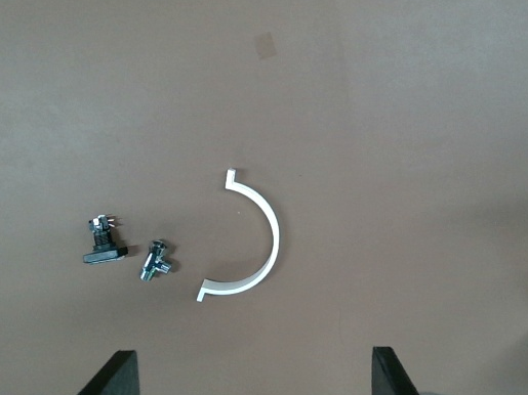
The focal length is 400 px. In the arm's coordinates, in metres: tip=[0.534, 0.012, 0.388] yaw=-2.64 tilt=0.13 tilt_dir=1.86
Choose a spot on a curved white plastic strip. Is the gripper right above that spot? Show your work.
Curved white plastic strip: pixel (213, 288)
Where the gripper would land: (282, 192)
Error right in the picture ≈ -0.099 m
Error up in the picture ≈ -0.133 m
Picture right, in the arm's axes = (cos(yaw), sin(yaw)) = (cos(-2.64), sin(-2.64)) = (-0.877, -0.481)
Picture up, in the arm's axes = (-sin(yaw), cos(yaw)) = (0.481, -0.877)
Move = error right × picture right + error up × picture up = -0.099 × (-0.877, -0.481) + (-0.133) × (0.481, -0.877) = (0.023, 0.164) m
Target = tip + move = (0.534, 0.012) + (0.023, 0.164) = (0.557, 0.176) m
Distance to move = √(0.023² + 0.164²) = 0.166 m
Lined up (within 0.02 m)? 0.166 ≥ 0.02, so no
